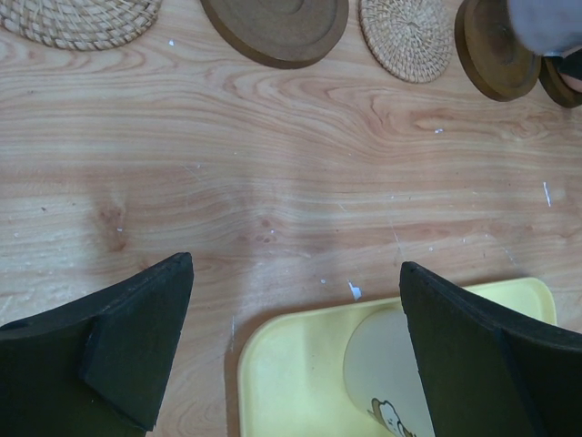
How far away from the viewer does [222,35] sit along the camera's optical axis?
0.760 ft

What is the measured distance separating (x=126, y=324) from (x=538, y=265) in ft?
1.265

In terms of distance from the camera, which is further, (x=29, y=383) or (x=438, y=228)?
(x=438, y=228)

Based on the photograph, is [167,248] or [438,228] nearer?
[167,248]

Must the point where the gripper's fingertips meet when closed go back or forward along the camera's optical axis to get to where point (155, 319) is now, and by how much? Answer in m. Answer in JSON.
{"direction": "back", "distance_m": 0.037}

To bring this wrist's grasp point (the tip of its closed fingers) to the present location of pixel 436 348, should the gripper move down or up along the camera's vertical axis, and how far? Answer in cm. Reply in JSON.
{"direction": "down", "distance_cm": 2.0}

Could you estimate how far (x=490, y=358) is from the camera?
0.078 m

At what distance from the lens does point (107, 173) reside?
20.0 centimetres

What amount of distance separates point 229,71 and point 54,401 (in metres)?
0.214

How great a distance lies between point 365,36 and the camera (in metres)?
0.279

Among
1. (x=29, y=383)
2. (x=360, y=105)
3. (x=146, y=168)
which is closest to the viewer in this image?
(x=29, y=383)

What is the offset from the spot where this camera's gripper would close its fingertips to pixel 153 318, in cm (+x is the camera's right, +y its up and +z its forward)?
(-4.4, -1.1, -4.0)

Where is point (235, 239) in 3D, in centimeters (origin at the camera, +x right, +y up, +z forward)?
(-3.9, -1.2, 22.8)

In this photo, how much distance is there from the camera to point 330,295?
25.3 centimetres

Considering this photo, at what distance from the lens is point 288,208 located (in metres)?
0.244

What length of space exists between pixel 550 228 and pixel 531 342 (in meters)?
0.368

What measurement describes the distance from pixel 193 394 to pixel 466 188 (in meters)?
0.273

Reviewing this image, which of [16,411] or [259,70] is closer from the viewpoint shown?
[16,411]

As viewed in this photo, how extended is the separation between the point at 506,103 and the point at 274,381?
33.5cm

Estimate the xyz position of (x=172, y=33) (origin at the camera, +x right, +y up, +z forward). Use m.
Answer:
(-0.078, 0.118, 0.220)

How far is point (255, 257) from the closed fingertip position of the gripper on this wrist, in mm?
87

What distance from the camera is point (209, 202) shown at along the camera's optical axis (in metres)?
0.222

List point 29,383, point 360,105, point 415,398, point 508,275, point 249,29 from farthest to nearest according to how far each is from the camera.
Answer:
point 508,275, point 360,105, point 249,29, point 415,398, point 29,383

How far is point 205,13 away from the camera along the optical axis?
22.9 centimetres

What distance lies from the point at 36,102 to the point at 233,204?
11.9 cm

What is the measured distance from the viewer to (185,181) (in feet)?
0.713

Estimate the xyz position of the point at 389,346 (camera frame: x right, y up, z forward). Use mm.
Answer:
(58, -78, 221)
